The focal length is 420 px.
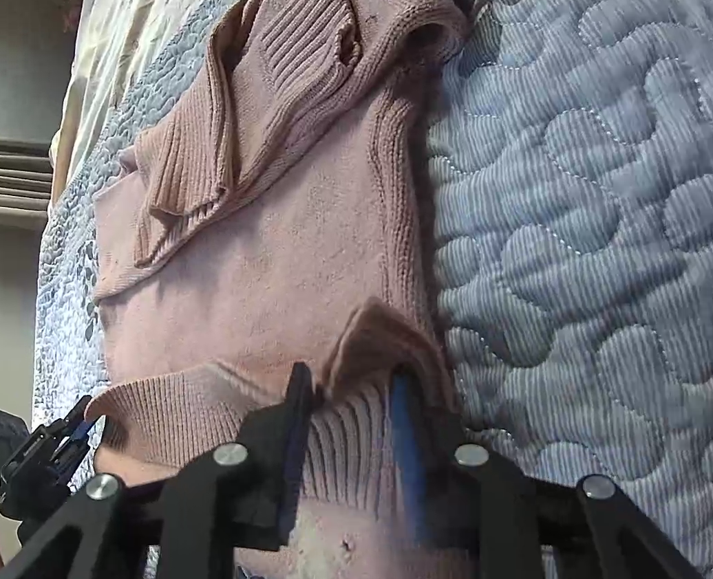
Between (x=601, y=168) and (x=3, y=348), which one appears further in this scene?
(x=3, y=348)

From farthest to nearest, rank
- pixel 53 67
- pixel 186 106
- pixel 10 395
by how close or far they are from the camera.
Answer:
pixel 53 67 → pixel 10 395 → pixel 186 106

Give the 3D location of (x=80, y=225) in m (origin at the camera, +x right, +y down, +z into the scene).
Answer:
(-0.491, -0.111, 0.629)

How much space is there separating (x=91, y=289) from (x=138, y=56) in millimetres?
355

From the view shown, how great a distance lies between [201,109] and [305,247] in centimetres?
16.6

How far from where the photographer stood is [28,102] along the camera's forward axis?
3.979ft

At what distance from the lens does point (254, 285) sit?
242mm

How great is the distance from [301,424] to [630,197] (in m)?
0.103

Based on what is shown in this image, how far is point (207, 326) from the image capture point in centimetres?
28.1

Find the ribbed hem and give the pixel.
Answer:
(184, 408)

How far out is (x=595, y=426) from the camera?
10.0 cm

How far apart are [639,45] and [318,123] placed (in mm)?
148

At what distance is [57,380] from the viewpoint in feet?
2.287

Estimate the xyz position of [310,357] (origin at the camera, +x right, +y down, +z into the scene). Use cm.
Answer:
(-2.1, 3.1, 19.2)

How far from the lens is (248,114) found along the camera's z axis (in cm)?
25.6

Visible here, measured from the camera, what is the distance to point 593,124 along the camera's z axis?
10.3cm

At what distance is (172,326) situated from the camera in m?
0.324

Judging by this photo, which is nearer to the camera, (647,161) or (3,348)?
(647,161)
